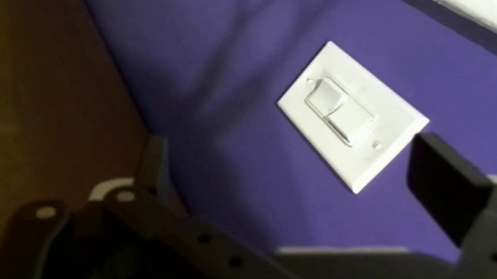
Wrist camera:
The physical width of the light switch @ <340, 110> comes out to 3.1 cm.
